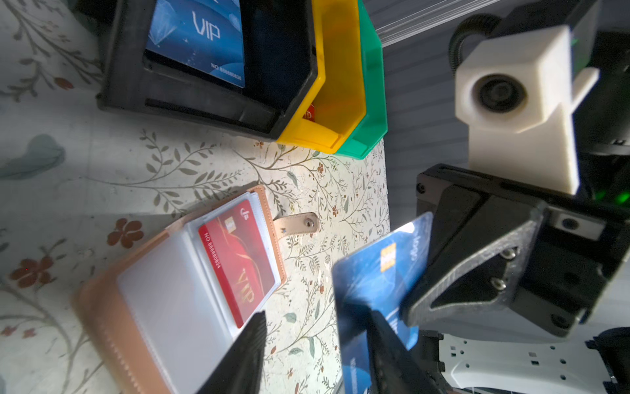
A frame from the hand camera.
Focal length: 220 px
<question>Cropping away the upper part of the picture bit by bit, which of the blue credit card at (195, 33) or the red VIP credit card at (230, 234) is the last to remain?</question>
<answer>the red VIP credit card</answer>
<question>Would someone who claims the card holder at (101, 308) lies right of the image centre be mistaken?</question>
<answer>yes</answer>
